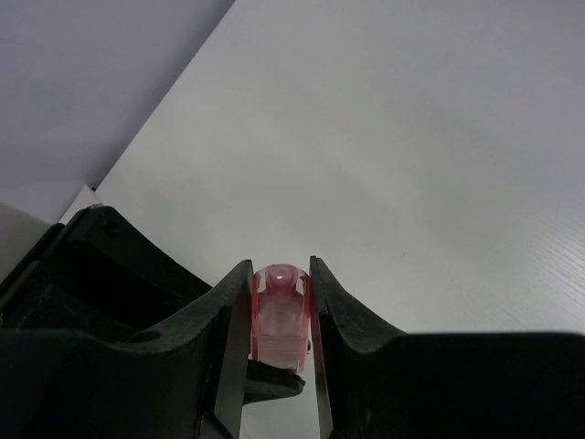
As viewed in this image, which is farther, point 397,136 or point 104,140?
point 104,140

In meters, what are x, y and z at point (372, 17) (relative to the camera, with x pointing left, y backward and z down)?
(-0.097, -0.443, -0.253)

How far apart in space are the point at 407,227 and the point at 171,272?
25.8 centimetres

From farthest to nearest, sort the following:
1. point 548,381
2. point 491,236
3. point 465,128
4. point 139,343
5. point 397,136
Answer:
point 397,136
point 465,128
point 491,236
point 139,343
point 548,381

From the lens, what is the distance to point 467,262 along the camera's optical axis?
1.082ft

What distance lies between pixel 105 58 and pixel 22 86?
11.6cm

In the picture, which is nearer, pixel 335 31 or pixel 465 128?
pixel 465 128

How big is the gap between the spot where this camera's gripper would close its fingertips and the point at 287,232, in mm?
274

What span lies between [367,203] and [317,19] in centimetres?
27.4

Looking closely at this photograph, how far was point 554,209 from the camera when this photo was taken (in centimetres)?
30.9

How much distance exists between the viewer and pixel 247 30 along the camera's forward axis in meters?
0.54

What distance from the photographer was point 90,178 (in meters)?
0.63

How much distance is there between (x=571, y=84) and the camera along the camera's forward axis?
326mm

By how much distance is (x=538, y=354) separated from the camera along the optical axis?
0.107ft

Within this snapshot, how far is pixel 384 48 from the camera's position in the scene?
1.394ft

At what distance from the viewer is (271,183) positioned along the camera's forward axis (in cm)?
45.0

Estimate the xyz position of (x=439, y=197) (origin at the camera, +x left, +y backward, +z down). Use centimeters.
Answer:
(-14.3, -35.6, -2.5)

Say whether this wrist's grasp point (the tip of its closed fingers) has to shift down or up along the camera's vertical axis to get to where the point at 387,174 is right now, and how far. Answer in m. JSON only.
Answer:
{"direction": "up", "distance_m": 0.070}

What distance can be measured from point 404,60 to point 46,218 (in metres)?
0.62

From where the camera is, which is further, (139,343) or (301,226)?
(301,226)

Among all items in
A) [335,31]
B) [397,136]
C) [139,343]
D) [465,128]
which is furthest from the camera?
[335,31]

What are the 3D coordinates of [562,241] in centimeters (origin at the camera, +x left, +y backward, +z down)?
(-22.6, -30.1, 1.7)

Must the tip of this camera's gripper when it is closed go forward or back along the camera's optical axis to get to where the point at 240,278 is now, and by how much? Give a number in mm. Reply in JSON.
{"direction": "back", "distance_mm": 29}

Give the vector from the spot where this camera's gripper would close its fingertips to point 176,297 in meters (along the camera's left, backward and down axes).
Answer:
(0.049, -0.018, 0.016)

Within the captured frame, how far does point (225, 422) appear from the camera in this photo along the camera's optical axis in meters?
0.09

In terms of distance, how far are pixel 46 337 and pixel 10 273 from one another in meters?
0.14

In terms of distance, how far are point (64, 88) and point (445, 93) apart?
51.6 centimetres
